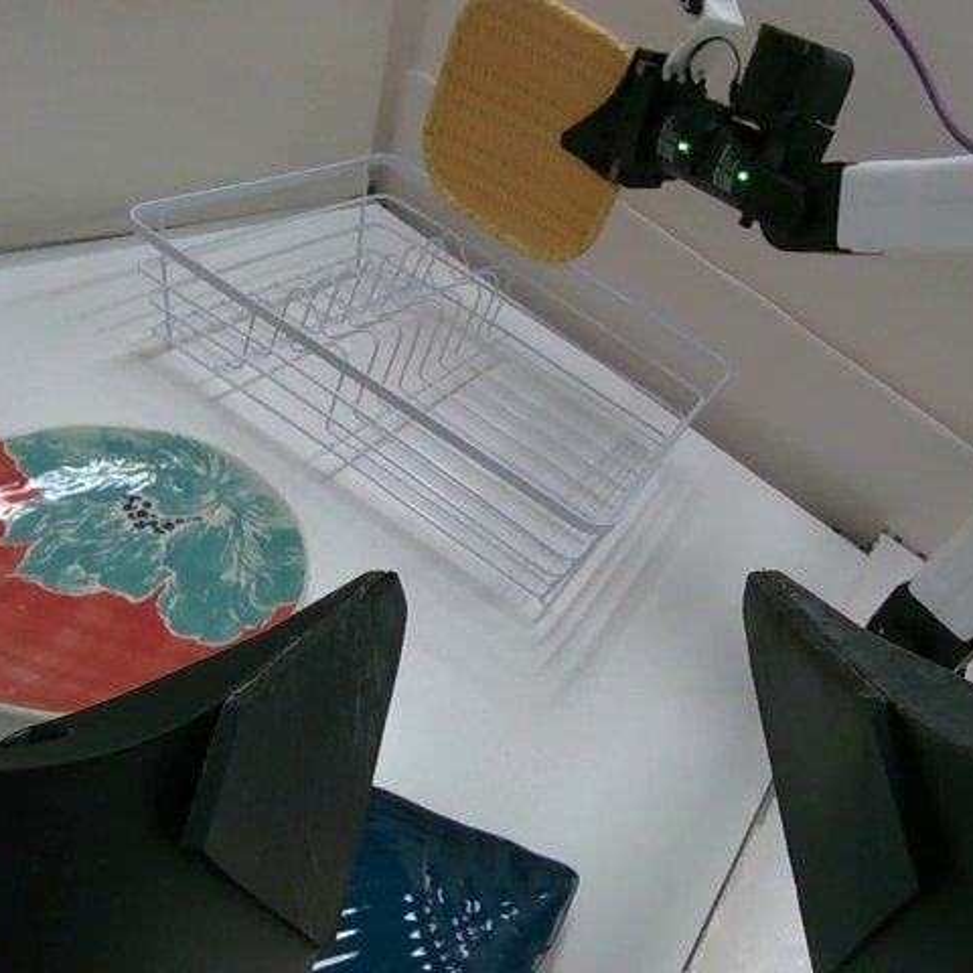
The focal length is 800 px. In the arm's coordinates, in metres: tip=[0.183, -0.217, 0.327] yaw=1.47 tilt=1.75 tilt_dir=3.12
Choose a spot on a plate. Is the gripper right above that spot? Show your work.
Plate: pixel (116, 556)
Going straight down, the gripper lands: below the image
Offset right in the image ~ -0.178 m
Offset up in the image ~ 0.231 m
Image right, in the arm's axes = (cos(yaw), sin(yaw)) = (cos(1.47), sin(1.47)) = (0.101, 0.995)
Image up, in the arm's axes = (-sin(yaw), cos(yaw)) = (-0.995, 0.101)
Move = offset right * image right + offset up * image up = -0.178 * (0.101, 0.995) + 0.231 * (-0.995, 0.101) = (-0.248, -0.154) m
Target = tip + move = (0.183, -0.217) + (-0.248, -0.154) = (-0.065, -0.371) m
Distance to move = sqrt((-0.248)**2 + (-0.154)**2) = 0.292 m
Lined up (within 0.02 m)? 0.292 >= 0.02, so no
